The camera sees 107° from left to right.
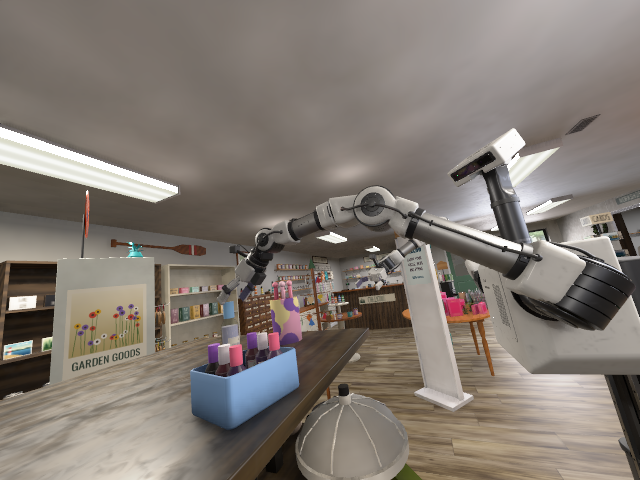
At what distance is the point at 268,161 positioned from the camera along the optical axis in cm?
175.7

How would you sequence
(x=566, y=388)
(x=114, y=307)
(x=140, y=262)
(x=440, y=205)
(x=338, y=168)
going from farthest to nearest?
(x=440, y=205)
(x=566, y=388)
(x=338, y=168)
(x=140, y=262)
(x=114, y=307)

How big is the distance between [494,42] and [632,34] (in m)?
0.70

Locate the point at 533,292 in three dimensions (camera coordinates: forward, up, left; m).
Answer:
(0.391, -0.087, -0.355)

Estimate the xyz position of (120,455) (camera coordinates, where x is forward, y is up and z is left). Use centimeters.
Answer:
(31.1, -28.5, 26.4)

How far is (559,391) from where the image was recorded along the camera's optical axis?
7.950 ft

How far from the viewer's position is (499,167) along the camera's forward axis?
661 mm

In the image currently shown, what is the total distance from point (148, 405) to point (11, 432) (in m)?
0.23

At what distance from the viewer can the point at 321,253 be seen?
293.53 inches

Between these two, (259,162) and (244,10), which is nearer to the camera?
(244,10)

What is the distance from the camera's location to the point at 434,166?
225.1 cm

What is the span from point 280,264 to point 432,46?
16.236ft

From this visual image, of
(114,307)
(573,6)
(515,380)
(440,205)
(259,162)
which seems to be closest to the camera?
(573,6)

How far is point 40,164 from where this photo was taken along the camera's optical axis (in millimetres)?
1315

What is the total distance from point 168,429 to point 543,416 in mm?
3083

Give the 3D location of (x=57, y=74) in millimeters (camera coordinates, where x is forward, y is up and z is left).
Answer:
(926, 651, 1033)

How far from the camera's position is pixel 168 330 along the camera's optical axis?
2679mm

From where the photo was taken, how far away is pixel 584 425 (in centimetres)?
191.4

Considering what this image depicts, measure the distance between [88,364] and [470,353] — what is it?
4581mm

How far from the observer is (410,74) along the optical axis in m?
1.16

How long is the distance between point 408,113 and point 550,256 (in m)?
1.34

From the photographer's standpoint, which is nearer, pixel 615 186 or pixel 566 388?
pixel 566 388
